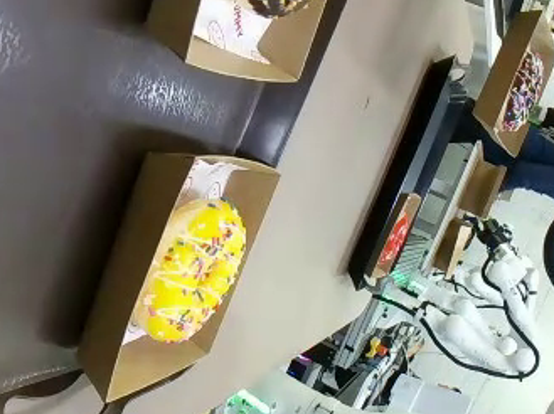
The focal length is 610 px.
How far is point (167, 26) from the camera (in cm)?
25.3
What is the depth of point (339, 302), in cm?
100.1
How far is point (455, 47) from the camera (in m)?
1.009
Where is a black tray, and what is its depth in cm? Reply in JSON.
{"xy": [51, 93], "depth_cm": 23.6}
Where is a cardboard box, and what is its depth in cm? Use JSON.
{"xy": [100, 354], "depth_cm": 32.0}
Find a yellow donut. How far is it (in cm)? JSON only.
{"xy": [186, 286], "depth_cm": 36.0}
